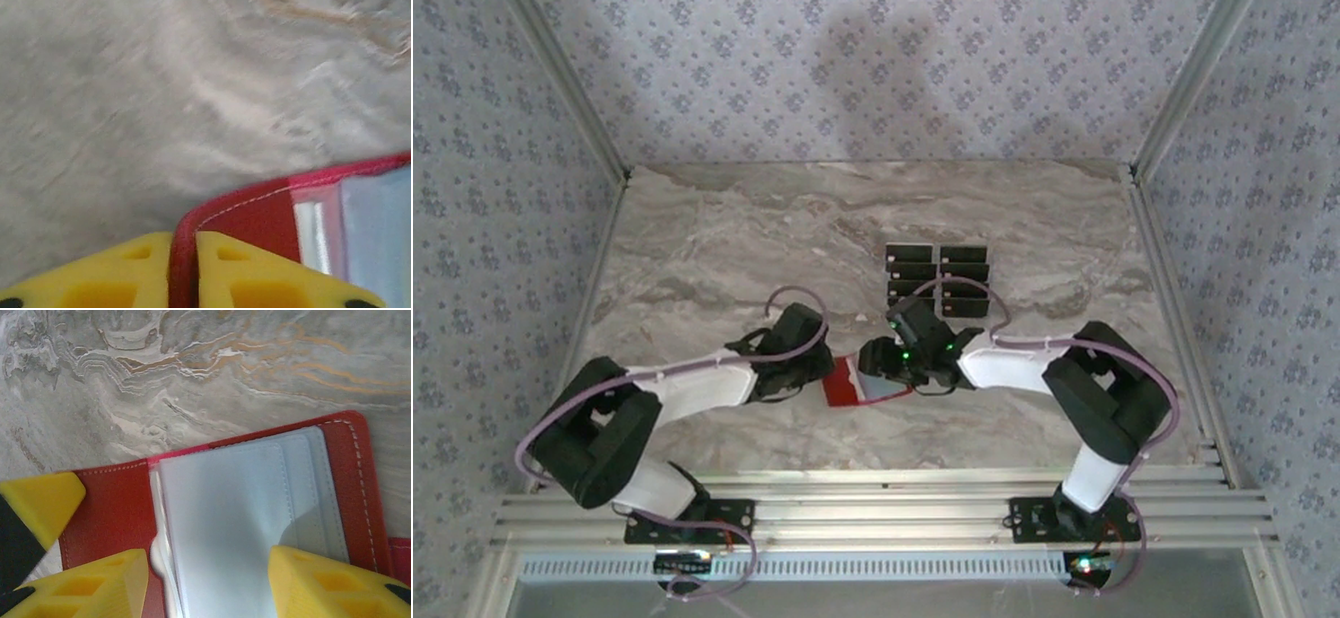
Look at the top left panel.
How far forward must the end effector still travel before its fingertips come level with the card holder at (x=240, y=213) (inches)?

0.9 inches.

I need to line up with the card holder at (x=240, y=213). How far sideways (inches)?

Right by 0.6 inches.

